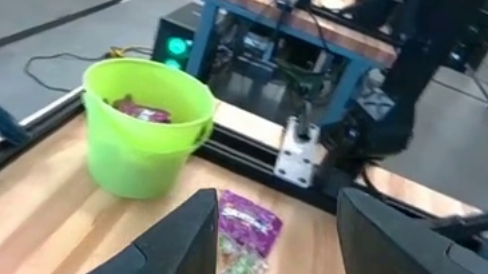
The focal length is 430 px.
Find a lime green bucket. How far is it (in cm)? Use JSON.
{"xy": [141, 150], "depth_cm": 44.0}
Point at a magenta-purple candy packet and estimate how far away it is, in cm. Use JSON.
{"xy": [250, 225], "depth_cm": 51.8}
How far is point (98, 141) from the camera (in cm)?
44.9
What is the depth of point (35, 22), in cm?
288.2
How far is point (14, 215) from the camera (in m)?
0.426
